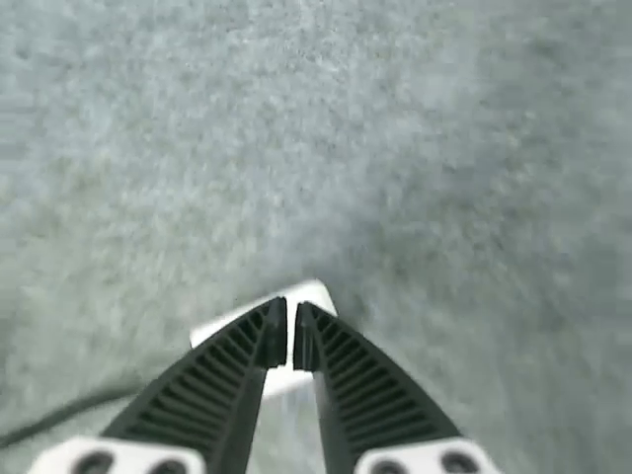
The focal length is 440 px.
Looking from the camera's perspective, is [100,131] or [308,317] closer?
[308,317]

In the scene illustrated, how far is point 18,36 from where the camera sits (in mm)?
176

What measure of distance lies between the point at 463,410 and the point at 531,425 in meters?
0.024

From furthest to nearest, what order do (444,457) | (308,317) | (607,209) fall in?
(607,209) > (308,317) > (444,457)

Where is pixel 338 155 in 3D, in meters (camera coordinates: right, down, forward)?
(0.005, -0.031, 0.166)

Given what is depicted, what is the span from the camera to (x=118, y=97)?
0.172 meters

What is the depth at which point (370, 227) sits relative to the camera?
0.164m

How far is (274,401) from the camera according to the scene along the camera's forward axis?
0.543 feet

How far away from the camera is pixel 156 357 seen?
0.169 meters

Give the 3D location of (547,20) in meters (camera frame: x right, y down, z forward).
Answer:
(0.080, -0.079, 0.161)

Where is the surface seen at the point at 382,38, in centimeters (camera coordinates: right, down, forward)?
(2.1, -7.4, 16.6)

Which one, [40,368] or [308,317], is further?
[40,368]

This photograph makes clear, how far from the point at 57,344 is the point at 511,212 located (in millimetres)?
177

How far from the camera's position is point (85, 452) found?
0.235 feet

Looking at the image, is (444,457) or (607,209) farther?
(607,209)

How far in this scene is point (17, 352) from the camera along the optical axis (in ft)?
0.569

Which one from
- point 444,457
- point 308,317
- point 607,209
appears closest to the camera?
point 444,457

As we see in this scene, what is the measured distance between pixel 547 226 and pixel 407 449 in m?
0.114

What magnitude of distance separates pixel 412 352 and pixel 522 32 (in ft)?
0.403

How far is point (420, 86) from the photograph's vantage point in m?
0.164

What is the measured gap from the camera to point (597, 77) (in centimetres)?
16.0

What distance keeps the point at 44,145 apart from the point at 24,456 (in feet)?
0.399

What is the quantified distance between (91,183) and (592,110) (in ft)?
0.615
